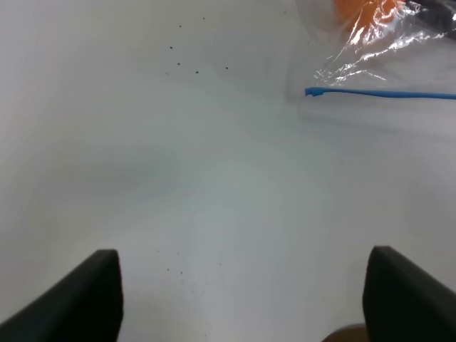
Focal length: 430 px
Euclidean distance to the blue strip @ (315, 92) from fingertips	40.3 cm
